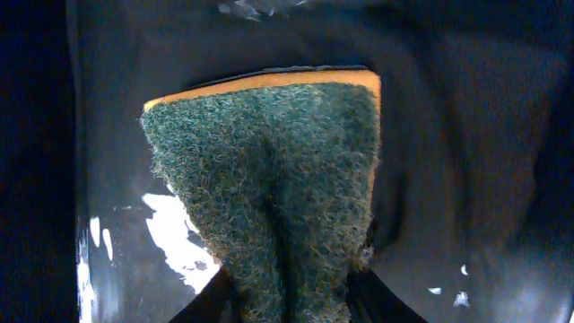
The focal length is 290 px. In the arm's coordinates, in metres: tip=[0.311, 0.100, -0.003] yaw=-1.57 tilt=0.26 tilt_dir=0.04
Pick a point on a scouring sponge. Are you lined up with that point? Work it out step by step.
Scouring sponge: pixel (270, 161)
Spot straight below the gripper: (283, 267)
Error right in the picture ≈ -0.004 m
Error up in the picture ≈ 0.037 m
Picture right, in the arm's axes = (cos(yaw), sin(yaw)) = (cos(-1.57), sin(-1.57)) = (0.001, -1.000)
Picture up, in the arm's axes = (-sin(yaw), cos(yaw)) = (1.000, 0.001)
Move = error right · picture right + error up · picture up = -0.004 · (0.001, -1.000) + 0.037 · (1.000, 0.001) = (0.037, 0.004) m
New position = tip + move = (0.311, 0.100) + (0.037, 0.004) = (0.348, 0.104) m
Length of the move = √(0.037² + 0.004²) = 0.037 m
Lined up (within 0.02 m)? 0.037 ≥ 0.02, so no
